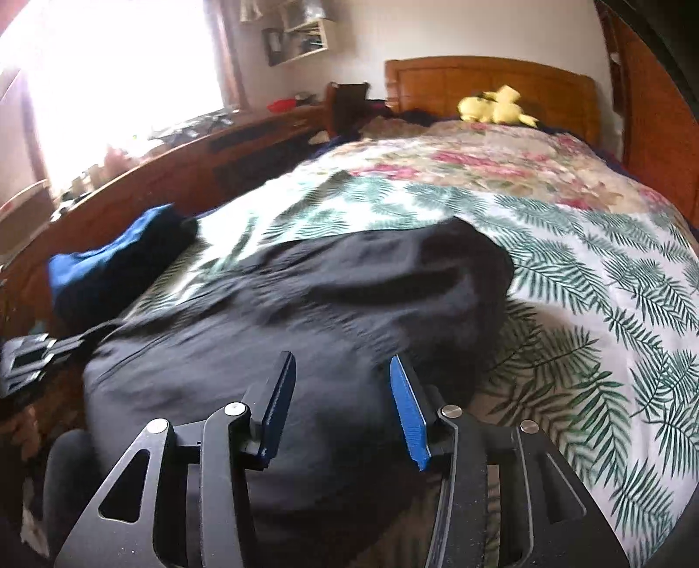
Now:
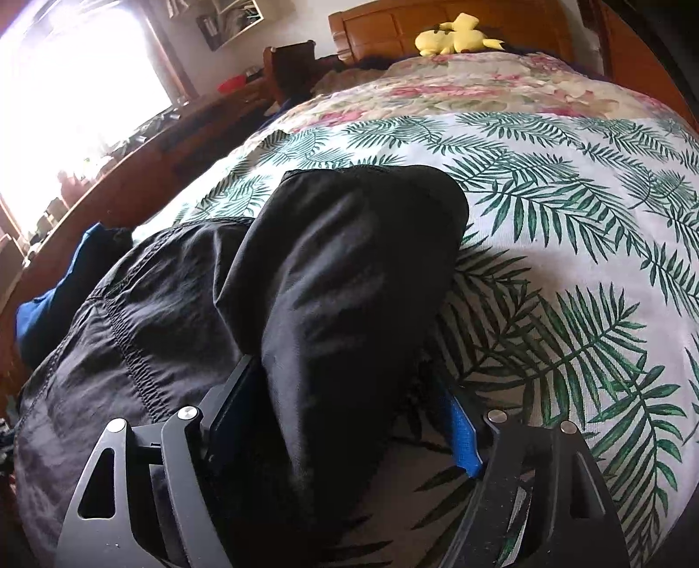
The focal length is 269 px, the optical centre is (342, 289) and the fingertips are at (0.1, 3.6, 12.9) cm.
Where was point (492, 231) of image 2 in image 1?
[516, 290]
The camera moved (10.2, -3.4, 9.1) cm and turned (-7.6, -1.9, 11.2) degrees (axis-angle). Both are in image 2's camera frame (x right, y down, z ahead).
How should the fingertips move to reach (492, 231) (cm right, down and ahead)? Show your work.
In image 1: (516, 290)
Lens distortion: too large to triangulate
Estimated depth ~ 16.9 cm
Right of the camera ~ 10.8 cm
Down from the camera ~ -4.2 cm
From the fingertips = (right, down, depth) - fingertips = (10.8, -4.2, 16.9) - (0.1, 3.6, 12.9) = (10.7, -7.8, 4.0) cm
Between the fingers? no
